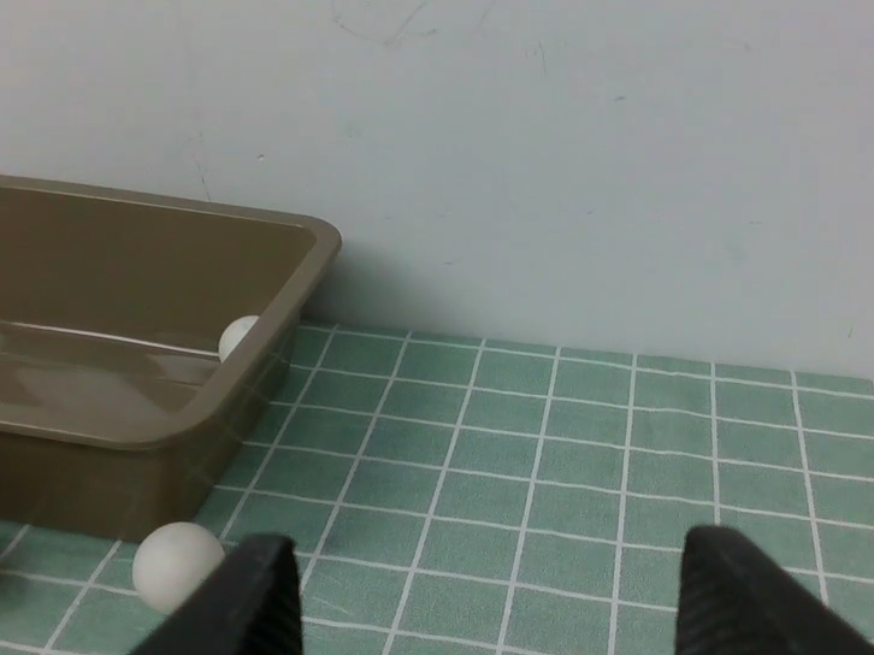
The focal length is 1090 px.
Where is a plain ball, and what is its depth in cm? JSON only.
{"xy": [178, 556], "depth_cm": 47.8}
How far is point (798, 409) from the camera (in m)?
0.64
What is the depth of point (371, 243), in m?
0.68
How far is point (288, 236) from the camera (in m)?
0.64
